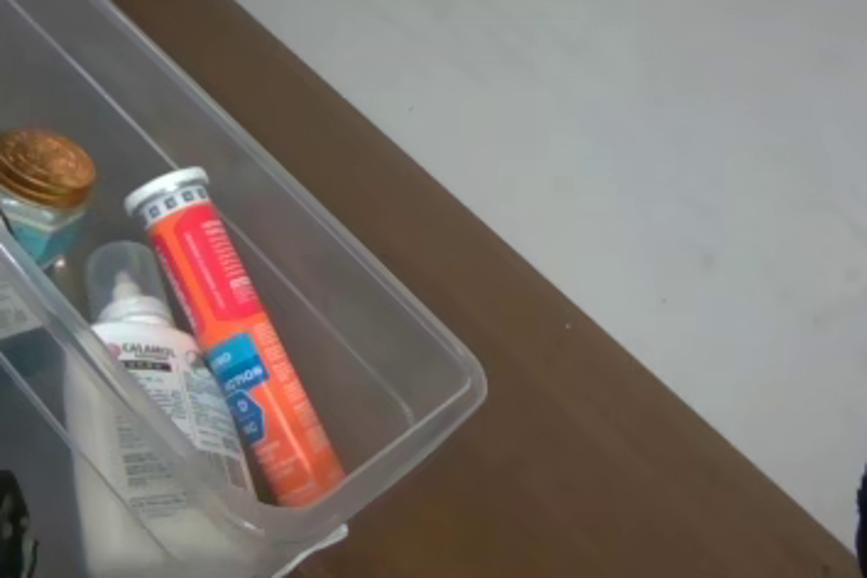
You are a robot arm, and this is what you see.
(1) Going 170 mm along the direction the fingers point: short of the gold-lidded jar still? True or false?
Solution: True.
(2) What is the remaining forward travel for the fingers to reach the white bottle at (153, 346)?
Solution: 179 mm.
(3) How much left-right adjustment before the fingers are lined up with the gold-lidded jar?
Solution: Left by 152 mm.
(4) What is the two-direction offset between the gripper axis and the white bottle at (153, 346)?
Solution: Left by 99 mm, then down by 94 mm.
